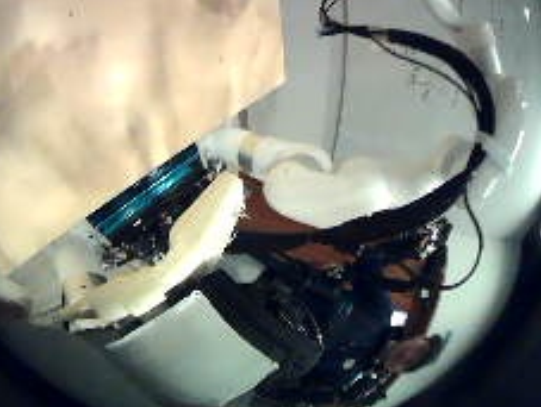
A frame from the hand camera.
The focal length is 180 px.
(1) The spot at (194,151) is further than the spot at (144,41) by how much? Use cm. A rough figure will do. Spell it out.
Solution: twenty-nine centimetres
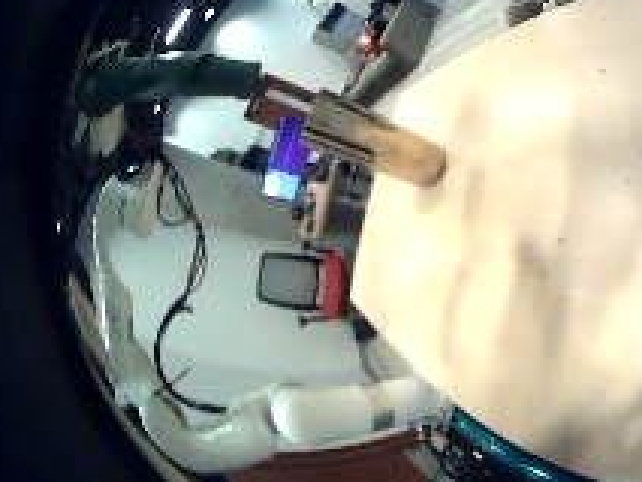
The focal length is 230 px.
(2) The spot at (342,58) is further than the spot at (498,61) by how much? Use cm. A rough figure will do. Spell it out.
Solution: two hundred ninety-eight centimetres
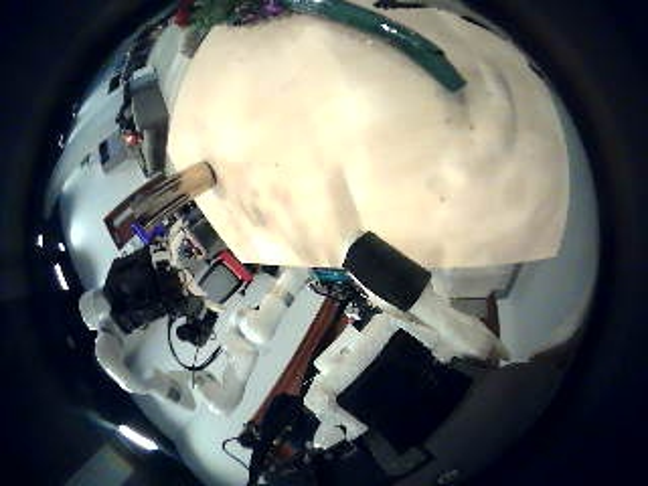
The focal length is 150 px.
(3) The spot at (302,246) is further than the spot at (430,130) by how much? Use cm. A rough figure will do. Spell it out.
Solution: twenty-eight centimetres
